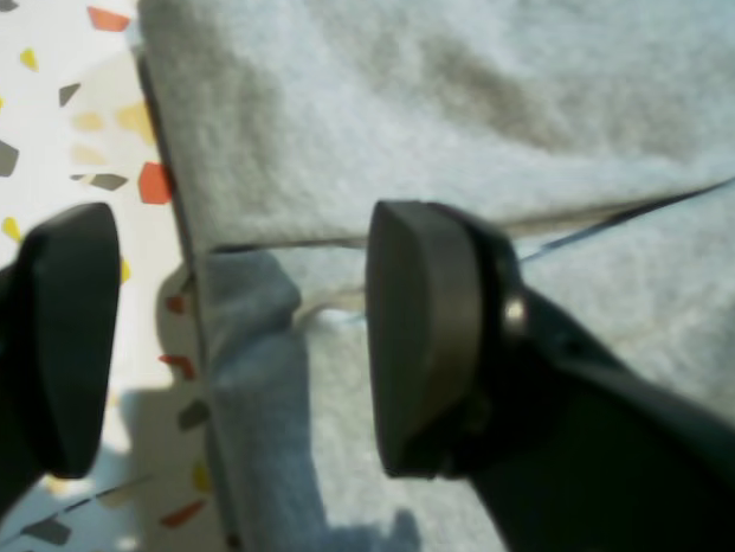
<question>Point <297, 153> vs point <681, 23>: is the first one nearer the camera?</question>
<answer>yes</answer>
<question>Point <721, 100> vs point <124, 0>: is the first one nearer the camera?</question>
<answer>no</answer>
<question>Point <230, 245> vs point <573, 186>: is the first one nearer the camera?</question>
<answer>yes</answer>
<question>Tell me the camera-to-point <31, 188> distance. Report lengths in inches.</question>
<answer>7 in</answer>
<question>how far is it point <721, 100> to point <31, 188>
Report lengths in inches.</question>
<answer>9 in</answer>
